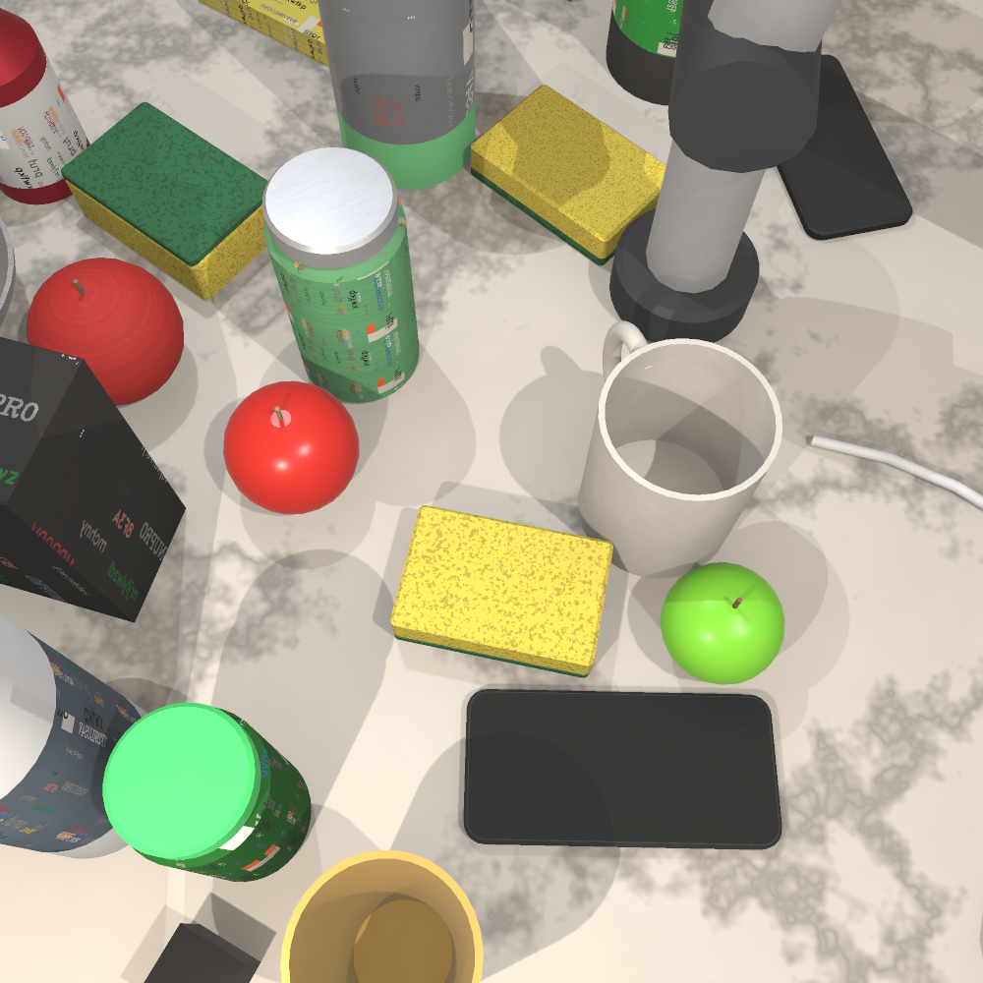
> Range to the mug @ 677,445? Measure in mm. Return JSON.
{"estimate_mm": 566}
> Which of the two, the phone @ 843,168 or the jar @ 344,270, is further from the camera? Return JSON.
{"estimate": "phone"}
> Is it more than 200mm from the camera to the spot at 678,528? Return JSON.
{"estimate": true}
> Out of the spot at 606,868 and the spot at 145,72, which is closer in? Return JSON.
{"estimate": "spot at 606,868"}
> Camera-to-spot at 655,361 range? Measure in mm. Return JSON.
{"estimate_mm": 486}
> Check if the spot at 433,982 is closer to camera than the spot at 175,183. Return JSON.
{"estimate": true}
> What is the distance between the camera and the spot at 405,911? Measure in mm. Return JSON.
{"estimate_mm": 465}
